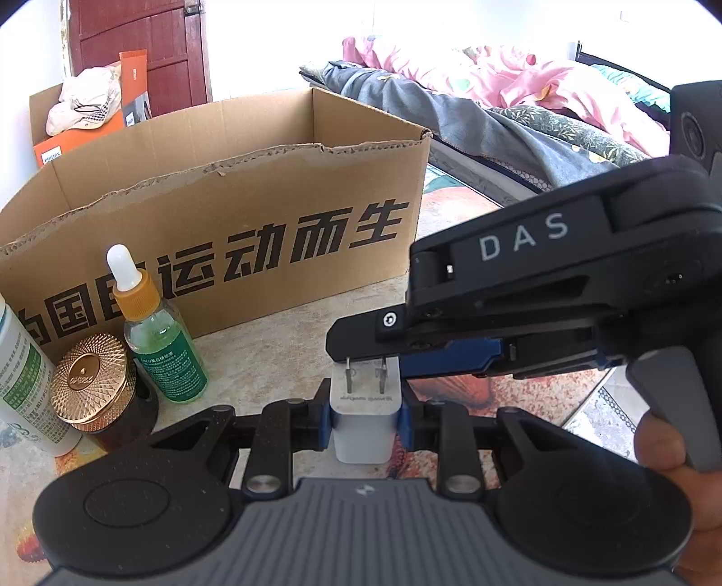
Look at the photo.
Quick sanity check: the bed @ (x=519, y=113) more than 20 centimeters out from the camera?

yes

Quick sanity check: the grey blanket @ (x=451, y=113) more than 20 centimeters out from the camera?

yes

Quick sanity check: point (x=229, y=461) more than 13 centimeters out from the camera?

no

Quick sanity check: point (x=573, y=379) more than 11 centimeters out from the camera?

yes

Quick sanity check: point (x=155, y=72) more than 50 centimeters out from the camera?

yes

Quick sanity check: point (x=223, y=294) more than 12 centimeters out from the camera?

yes

